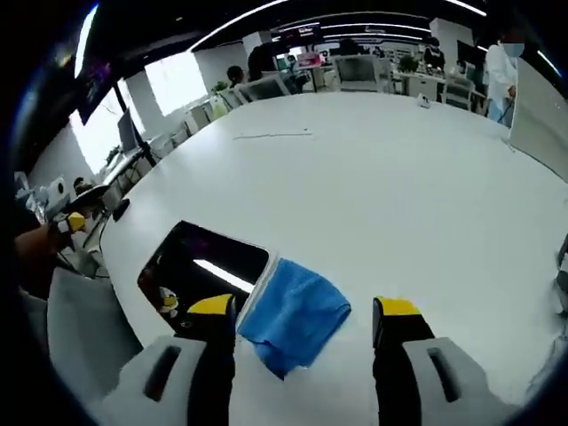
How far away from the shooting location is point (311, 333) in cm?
15.3

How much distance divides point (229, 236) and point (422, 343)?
26.7 cm

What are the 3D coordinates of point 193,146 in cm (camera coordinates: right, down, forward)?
(-43.4, -30.3, 69.3)

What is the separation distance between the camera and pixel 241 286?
20.6 centimetres

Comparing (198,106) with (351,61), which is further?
(198,106)

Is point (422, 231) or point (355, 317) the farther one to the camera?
point (422, 231)

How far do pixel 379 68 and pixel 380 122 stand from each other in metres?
1.589

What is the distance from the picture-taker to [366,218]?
0.811 ft

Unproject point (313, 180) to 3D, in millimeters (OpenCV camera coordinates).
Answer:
(36, -64, 329)

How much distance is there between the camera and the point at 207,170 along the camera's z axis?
1.505ft

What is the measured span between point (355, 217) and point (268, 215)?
5.13 inches

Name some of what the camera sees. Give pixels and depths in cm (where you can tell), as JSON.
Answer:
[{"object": "mirror", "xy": [202, 269]}, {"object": "grey chair", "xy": [80, 328]}, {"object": "cloth", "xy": [288, 309], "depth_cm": 16.5}]

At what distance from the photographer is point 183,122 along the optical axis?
391.2cm

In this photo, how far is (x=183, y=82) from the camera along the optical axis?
3384mm

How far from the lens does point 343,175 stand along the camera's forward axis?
0.326 m

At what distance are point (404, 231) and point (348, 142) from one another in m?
0.282

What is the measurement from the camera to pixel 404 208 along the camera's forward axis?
0.246 metres

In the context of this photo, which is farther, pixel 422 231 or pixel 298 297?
pixel 422 231
